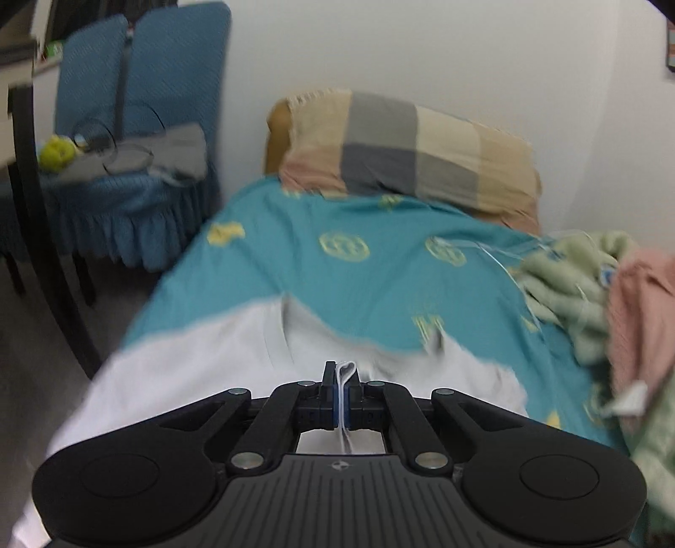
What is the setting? It is a bedroom, with a bed covered by a teal patterned sheet.
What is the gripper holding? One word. Fabric
Range to the white shirt seen at <176, 380> (millimeters)? A rough figure will do. Don't use digits. Two hundred sixteen millimetres
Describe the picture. A black two-fingered gripper pinches a white garment spread on a teal bed, with a plaid pillow behind, blue chairs at left and pale green and pink cloths at right.
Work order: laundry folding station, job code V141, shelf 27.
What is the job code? V141
Judge whether pixel <414, 199> lies more than 1000 millimetres away from the camera. No
